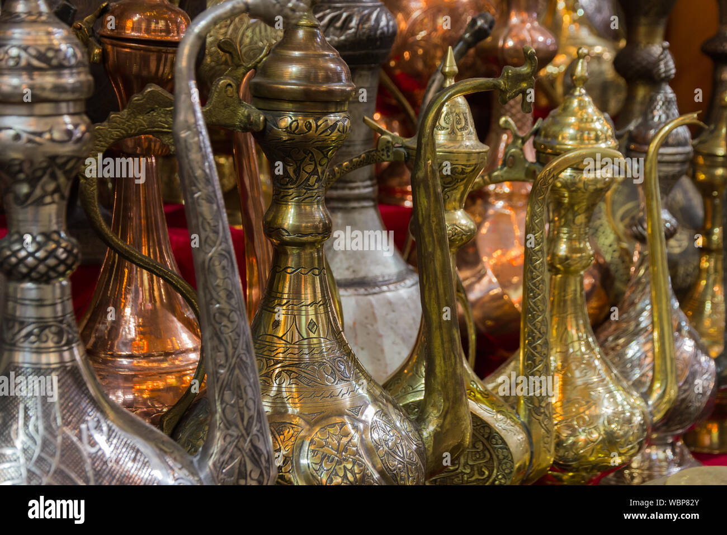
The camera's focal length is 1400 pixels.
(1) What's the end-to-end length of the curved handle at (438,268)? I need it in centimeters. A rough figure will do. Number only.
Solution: 22
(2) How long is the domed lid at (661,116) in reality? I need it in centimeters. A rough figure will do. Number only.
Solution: 9
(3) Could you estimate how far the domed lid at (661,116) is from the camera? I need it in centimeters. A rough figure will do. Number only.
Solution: 110
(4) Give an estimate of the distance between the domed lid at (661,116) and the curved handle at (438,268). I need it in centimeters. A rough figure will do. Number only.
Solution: 38
